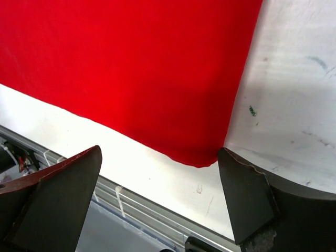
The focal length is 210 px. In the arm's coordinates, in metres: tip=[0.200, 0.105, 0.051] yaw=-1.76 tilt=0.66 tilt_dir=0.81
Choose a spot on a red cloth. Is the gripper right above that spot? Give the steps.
Red cloth: at (132, 68)
Where the gripper would land: (180, 133)
Offset right in the image ≈ -0.043 m
Offset up in the image ≈ 0.048 m
Image right, in the arm's axes = (cos(yaw), sin(yaw)) = (cos(-1.76), sin(-1.76)) = (-0.188, -0.982)
Image up, in the arm's axes = (-sin(yaw), cos(yaw)) = (0.982, -0.188)
Move = offset right × image right + offset up × image up = -0.043 × (-0.188, -0.982) + 0.048 × (0.982, -0.188) = (0.055, 0.033) m
Target = tip + move = (0.200, 0.105) + (0.055, 0.033) = (0.255, 0.138) m
Length of the move = √(0.055² + 0.033²) = 0.064 m
Lined up (within 0.02 m)? 0.064 ≥ 0.02, so no
